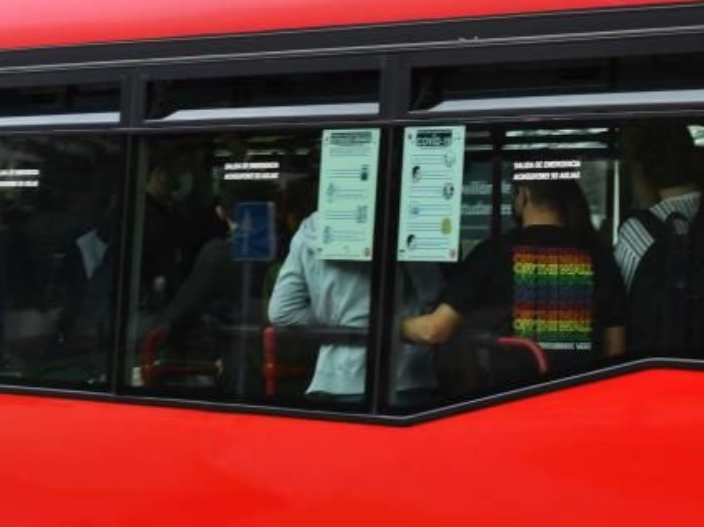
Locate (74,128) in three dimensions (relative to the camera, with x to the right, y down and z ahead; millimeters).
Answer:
(-1070, -520, 9456)

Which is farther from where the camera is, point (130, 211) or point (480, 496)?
point (130, 211)

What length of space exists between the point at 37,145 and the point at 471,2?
244 centimetres

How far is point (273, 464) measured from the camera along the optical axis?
8.32 meters

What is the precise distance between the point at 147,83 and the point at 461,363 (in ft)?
6.59

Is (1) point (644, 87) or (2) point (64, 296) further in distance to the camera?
(2) point (64, 296)

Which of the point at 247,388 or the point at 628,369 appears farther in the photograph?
the point at 247,388

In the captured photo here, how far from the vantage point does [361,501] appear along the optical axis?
798cm

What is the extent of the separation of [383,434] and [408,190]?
0.80 meters

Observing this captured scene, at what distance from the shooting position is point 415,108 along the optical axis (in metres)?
8.00

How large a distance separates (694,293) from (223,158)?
230cm

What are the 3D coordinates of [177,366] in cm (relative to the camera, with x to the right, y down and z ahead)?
(-63, 37, 884)

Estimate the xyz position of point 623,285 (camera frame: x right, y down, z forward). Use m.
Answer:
(0.81, 0.06, 7.24)

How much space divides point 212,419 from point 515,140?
1.68m

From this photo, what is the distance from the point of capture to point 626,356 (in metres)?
7.21

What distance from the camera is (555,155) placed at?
7.49 metres

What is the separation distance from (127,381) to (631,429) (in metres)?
2.50

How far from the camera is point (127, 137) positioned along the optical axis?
30.1ft

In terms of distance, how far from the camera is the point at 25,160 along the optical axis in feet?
31.8

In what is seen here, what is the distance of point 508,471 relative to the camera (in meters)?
7.49

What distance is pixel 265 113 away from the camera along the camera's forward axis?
8590 millimetres
